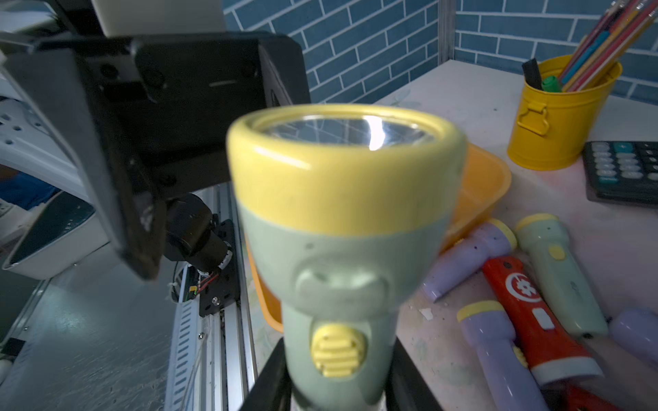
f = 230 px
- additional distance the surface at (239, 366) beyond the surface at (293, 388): 9.6 inches
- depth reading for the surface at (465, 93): 21.7 inches
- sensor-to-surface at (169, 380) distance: 13.3 inches
